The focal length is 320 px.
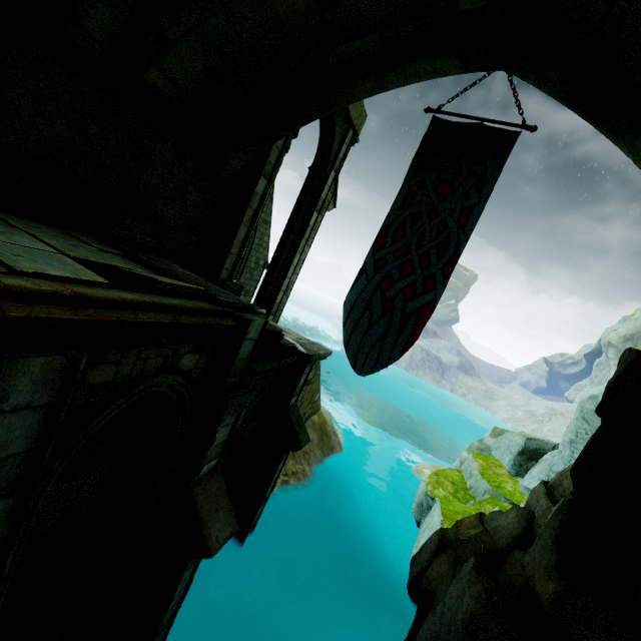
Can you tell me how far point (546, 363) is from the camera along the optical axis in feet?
225

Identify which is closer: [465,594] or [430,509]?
[465,594]

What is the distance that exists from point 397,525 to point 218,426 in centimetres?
1148

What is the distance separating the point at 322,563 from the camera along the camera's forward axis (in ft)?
30.9

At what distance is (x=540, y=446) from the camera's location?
12.7 meters

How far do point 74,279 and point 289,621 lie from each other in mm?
8945

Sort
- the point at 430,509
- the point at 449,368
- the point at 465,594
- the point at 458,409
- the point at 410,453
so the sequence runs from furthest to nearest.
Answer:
1. the point at 449,368
2. the point at 458,409
3. the point at 410,453
4. the point at 430,509
5. the point at 465,594

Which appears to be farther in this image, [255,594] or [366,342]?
[255,594]

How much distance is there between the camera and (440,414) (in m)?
42.2

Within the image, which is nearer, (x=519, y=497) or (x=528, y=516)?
(x=528, y=516)

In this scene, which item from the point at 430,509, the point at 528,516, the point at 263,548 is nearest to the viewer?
the point at 528,516

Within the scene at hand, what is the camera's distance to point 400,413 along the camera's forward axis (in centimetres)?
4153

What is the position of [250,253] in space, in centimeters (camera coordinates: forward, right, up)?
(1572, -341, 327)

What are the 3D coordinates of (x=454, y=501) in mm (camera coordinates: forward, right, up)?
(9695, 4045, -5469)

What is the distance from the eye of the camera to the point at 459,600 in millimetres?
5789

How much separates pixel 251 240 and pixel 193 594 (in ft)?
42.5

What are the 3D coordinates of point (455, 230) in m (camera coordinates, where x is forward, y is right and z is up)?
(5.87, 2.47, 1.64)

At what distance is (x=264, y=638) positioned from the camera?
6.98 meters

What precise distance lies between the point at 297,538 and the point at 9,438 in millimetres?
9619

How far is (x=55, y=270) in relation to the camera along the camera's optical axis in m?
2.71

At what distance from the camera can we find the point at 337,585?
9.06 meters

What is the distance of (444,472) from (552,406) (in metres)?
42.4

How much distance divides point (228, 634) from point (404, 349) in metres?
7.06
